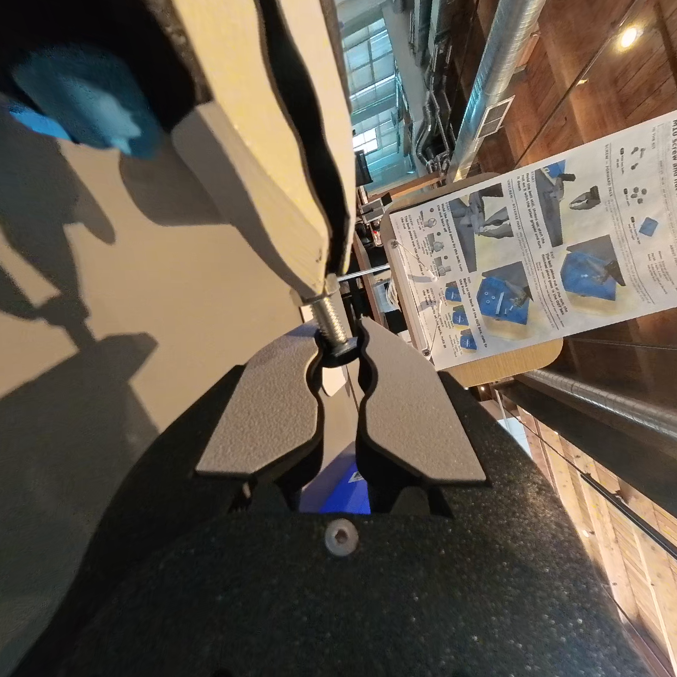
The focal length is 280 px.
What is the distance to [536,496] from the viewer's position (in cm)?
6.1

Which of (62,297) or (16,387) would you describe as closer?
(16,387)

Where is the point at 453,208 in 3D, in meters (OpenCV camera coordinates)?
(0.195, -0.220, 0.481)

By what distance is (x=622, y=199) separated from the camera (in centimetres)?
44.3

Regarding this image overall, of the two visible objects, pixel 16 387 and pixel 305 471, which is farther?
pixel 16 387

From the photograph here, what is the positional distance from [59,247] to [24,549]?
0.115m

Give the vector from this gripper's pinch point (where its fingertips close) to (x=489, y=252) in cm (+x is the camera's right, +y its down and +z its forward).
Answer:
(25.2, -13.6, 33.2)

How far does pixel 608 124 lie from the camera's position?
282.0 centimetres

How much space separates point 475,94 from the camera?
3724 millimetres

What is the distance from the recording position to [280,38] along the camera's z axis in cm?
7.9

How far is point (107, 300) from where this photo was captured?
5.50 inches

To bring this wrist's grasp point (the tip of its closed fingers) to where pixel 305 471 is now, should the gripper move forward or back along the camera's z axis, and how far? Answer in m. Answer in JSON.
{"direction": "back", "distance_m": 0.071}

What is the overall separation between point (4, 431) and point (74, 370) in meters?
0.030

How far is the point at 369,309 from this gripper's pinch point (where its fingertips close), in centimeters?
194.3

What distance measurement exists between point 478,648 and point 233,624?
34 millimetres

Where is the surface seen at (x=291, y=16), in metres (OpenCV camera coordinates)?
(-0.013, -0.089, 0.079)

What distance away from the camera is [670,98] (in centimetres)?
236.5

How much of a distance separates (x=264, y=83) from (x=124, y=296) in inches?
5.15

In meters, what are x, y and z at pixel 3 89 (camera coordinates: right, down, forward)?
(-0.074, -0.055, 0.063)

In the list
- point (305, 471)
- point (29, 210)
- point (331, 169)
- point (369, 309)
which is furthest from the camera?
point (369, 309)

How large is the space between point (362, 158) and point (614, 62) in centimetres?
253.5

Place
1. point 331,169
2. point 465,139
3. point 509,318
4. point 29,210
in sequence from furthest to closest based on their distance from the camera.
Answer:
1. point 465,139
2. point 509,318
3. point 29,210
4. point 331,169

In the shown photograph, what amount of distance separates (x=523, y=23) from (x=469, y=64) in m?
2.245

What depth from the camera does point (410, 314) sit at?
48.5cm

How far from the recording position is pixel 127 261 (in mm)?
156

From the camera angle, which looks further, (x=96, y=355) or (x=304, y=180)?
(x=96, y=355)

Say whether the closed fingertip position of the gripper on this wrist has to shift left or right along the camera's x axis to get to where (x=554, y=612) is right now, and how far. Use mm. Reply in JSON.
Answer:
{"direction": "right", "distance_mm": 32}
